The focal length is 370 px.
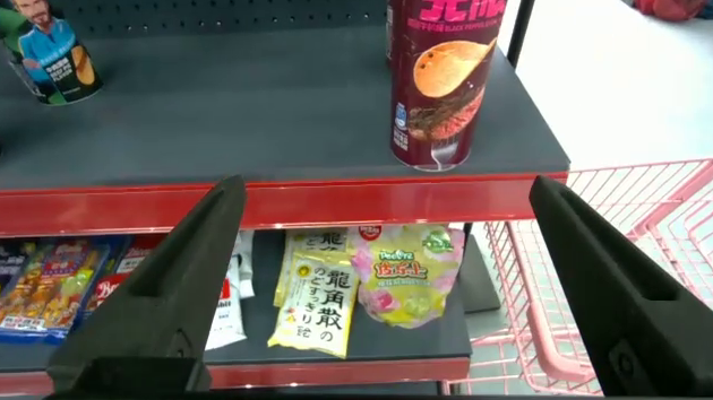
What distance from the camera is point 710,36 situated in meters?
2.48

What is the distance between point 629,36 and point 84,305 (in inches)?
128.05

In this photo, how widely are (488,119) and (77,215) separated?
1.176 feet

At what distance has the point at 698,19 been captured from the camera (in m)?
2.59

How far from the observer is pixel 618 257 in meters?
0.10

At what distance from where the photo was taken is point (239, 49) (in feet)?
1.53

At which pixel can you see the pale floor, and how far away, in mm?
(630,66), 2283 mm

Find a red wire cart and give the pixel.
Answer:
[553, 350]

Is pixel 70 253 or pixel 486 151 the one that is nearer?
pixel 486 151

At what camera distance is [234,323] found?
634 millimetres

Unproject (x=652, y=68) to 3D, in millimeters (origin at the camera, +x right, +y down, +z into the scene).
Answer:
(1822, -815, 2263)

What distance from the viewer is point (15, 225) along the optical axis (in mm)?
303

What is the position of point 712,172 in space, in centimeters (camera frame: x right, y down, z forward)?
(59.1, -4.7, 61.0)

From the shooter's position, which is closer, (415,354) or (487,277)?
(415,354)

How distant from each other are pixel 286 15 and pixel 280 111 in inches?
8.34

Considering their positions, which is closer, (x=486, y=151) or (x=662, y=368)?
(x=662, y=368)

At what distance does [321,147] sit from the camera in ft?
1.03

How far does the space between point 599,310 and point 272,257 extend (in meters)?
0.69

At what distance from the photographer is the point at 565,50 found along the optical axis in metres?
2.40
